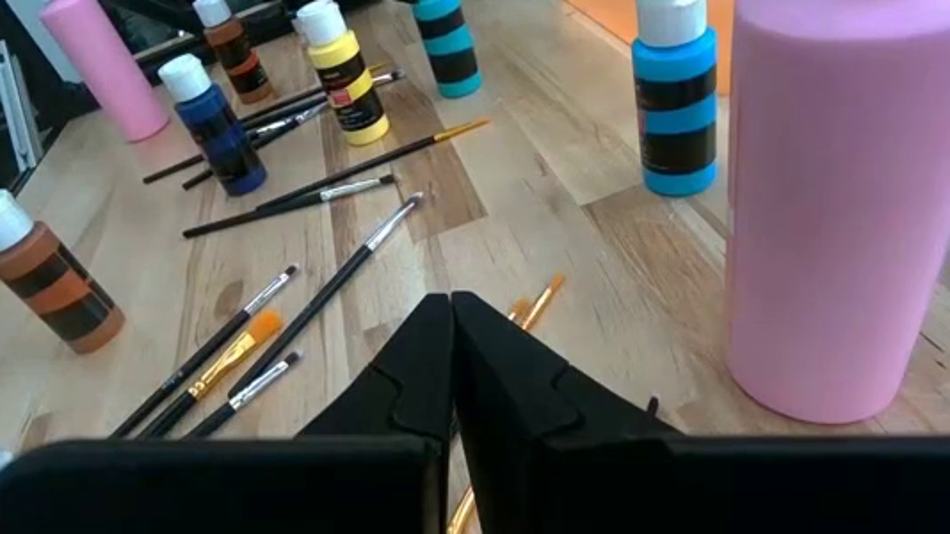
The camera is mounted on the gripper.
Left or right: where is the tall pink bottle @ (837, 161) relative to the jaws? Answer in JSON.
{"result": "right"}
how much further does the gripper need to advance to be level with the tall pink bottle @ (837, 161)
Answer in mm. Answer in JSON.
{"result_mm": 29}
